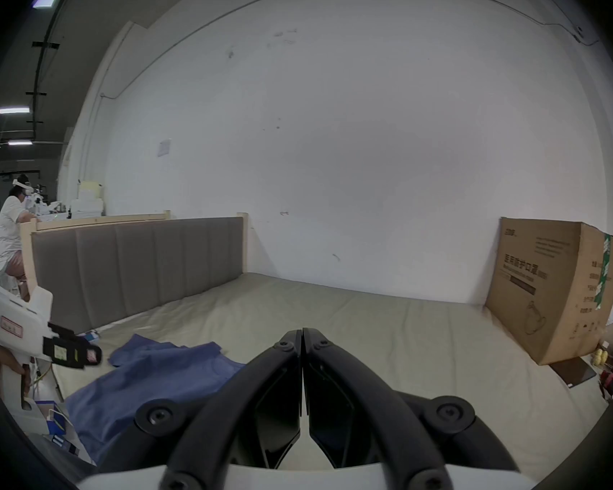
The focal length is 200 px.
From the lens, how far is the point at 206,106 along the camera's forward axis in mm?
1327

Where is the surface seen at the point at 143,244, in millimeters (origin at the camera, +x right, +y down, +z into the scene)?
(-615, 1, 617)

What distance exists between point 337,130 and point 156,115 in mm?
2142

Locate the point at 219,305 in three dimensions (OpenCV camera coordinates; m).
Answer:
(-0.369, 0.258, 0.797)

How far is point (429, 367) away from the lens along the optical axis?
456mm

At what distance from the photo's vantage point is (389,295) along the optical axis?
3.468 ft

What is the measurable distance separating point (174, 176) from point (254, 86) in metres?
1.034

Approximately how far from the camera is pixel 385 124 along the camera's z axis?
931 mm

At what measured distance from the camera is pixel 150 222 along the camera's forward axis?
647mm

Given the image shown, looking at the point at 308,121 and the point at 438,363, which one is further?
the point at 308,121

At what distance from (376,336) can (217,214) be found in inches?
50.16

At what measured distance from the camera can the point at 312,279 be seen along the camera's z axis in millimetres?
1193

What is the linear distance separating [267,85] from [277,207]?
899mm

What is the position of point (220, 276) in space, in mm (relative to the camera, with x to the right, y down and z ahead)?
(-475, 176, 1063)

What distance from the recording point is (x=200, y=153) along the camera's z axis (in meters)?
1.385

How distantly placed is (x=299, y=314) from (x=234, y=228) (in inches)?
25.92

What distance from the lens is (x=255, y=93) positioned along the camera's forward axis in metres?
1.163

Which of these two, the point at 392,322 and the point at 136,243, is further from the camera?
the point at 392,322

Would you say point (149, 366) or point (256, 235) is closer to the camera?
point (149, 366)

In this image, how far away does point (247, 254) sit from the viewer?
132.7 centimetres

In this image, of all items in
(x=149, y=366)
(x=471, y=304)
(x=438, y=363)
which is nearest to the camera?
(x=149, y=366)

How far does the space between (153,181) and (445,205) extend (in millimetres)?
2460

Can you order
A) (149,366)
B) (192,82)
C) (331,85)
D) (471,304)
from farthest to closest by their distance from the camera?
(192,82) > (331,85) > (471,304) > (149,366)
